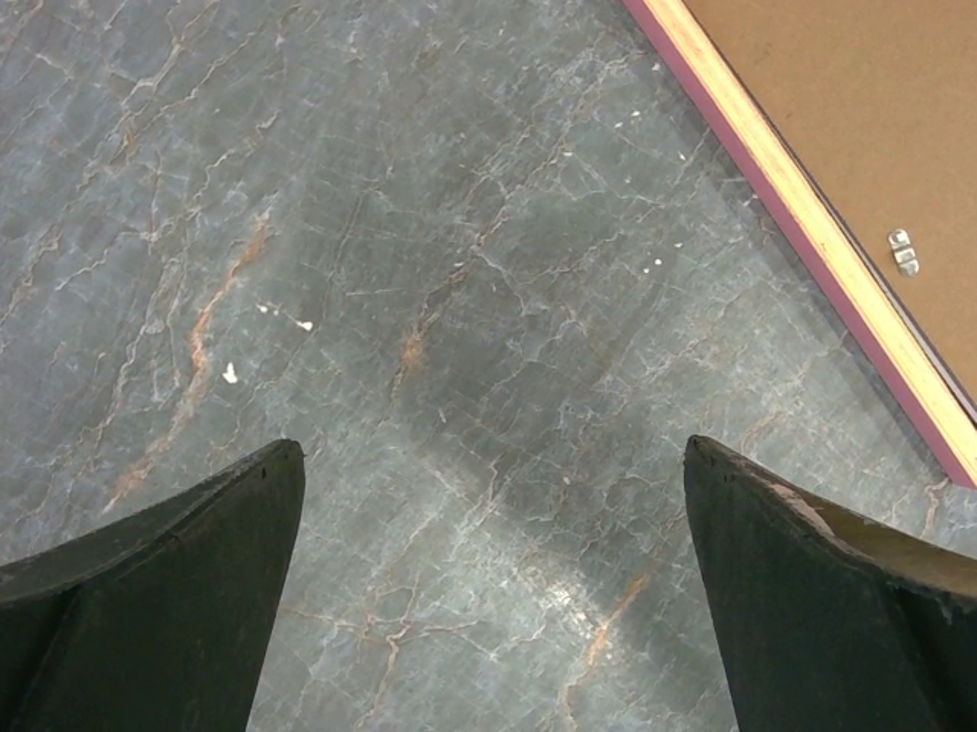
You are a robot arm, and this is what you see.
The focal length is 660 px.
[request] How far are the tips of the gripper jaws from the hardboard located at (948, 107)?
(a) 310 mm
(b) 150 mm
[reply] (a)
